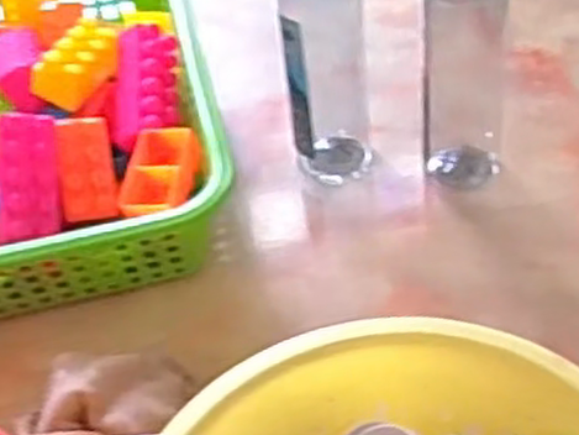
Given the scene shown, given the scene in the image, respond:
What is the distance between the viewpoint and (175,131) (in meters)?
0.589

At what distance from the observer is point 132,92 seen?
0.611 meters

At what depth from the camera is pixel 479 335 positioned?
0.465 m

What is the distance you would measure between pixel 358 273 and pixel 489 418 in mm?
147

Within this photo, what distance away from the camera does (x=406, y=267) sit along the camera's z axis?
0.581 metres

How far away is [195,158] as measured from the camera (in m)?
0.580

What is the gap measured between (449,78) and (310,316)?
215mm

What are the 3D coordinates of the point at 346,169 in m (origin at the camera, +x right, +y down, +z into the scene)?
(0.041, -0.033, 0.662)

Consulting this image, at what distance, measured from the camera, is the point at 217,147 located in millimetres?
569

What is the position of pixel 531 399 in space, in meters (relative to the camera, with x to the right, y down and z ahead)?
(0.122, 0.092, 0.459)

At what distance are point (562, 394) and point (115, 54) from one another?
14.27 inches

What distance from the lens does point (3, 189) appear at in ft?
1.839

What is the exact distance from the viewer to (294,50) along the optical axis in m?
0.589

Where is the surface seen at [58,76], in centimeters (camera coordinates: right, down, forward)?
(-13.8, -8.5, 61.1)

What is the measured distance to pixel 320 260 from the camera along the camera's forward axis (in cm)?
61.3
